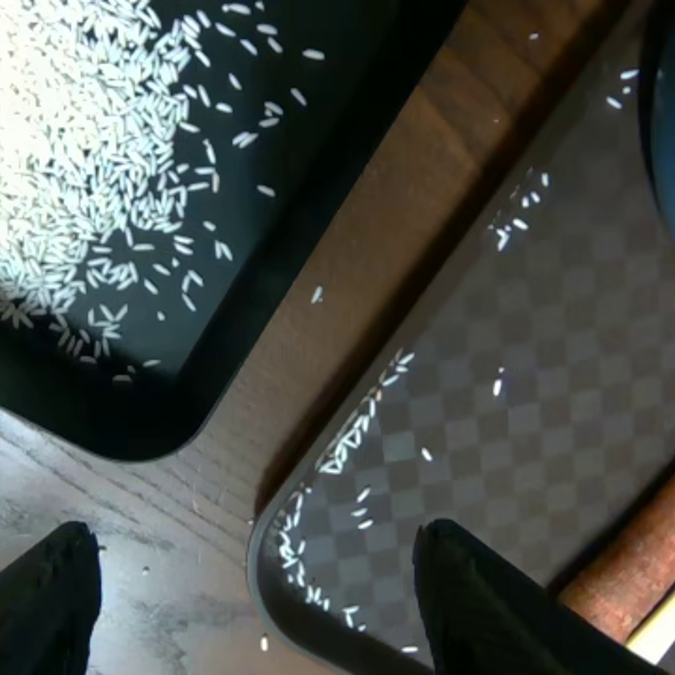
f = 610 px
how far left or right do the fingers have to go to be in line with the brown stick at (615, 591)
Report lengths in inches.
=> Right 5.5 in.
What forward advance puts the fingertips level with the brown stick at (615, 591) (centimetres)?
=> 9.5 cm.
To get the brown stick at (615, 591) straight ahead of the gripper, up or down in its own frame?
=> Down.
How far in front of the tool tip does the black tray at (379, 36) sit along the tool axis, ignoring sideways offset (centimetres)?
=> 15.0 cm.
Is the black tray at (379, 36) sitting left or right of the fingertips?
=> Right.
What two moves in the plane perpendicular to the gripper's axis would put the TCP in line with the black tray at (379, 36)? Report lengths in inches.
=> Right 1.7 in, up 2.9 in.
